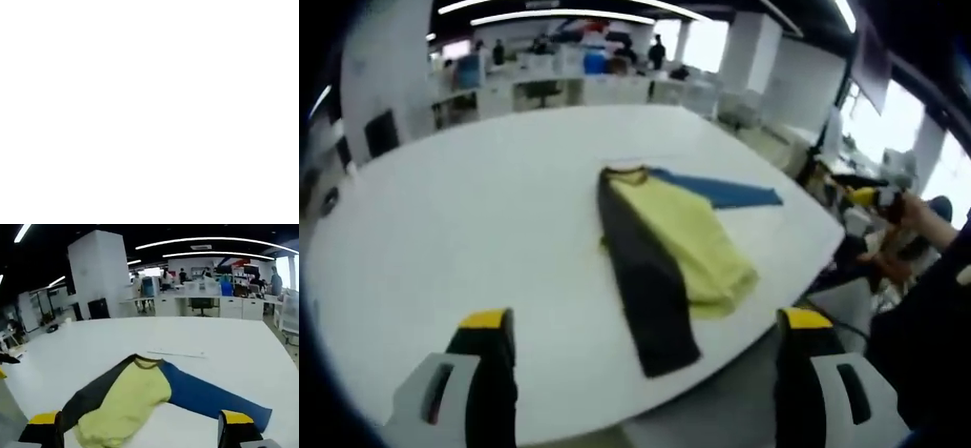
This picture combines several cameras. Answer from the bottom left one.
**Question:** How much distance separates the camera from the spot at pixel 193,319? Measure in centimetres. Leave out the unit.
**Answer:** 107.7

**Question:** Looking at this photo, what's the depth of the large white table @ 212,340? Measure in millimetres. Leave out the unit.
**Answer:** 719

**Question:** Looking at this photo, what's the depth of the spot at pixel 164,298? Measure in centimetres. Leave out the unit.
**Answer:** 250.4

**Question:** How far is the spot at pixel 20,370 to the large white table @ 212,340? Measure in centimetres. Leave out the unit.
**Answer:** 126.7

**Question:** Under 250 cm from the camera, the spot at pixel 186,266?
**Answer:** no

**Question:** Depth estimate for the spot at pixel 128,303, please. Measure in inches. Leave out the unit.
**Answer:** 137.8

